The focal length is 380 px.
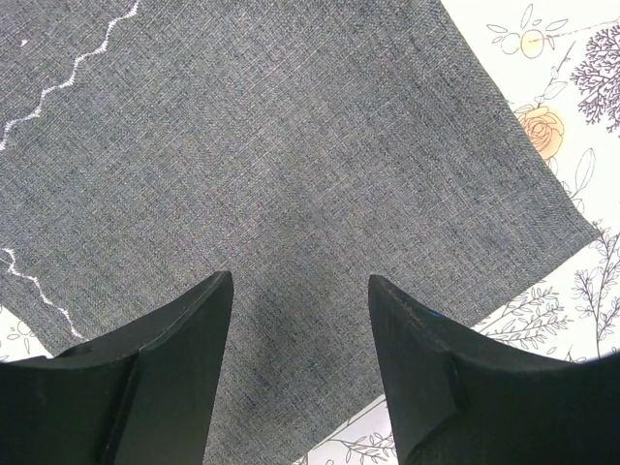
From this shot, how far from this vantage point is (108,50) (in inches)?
6.97

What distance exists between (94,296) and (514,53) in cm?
24.1

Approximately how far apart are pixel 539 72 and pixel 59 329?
0.28m

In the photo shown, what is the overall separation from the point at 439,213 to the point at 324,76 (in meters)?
0.09

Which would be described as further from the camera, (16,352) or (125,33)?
(16,352)

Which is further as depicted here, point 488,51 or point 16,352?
point 16,352

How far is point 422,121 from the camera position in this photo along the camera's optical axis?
0.18m

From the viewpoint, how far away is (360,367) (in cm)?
20.2

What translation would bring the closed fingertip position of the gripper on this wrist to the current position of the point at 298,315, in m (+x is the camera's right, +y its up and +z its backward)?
(0.000, -0.023, -0.048)

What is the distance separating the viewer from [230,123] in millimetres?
183

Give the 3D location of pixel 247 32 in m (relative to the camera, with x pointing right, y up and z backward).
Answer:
(-0.026, 0.095, -0.176)

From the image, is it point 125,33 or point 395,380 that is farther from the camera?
point 125,33

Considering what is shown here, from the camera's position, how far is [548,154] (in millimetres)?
185

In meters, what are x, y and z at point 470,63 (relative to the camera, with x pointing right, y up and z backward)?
(0.078, 0.080, -0.174)

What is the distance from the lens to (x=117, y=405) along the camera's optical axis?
60mm

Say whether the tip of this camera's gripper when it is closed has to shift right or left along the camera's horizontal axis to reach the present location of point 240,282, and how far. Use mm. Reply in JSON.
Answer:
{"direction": "left", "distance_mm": 30}

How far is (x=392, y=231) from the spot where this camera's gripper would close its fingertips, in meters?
0.06

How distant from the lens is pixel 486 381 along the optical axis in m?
0.05

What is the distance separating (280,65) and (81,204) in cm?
12.0

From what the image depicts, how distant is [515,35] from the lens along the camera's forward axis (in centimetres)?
17.6

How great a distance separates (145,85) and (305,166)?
0.09m

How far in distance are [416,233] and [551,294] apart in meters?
0.08

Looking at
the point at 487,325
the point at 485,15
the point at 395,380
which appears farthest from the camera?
the point at 487,325

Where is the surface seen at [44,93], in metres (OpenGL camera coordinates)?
(-0.124, 0.068, -0.180)

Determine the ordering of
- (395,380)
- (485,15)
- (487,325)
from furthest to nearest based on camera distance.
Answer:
(487,325)
(485,15)
(395,380)

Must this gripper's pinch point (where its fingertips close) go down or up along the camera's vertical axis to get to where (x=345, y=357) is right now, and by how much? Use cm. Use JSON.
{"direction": "down", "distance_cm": 4.7}

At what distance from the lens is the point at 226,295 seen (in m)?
0.14
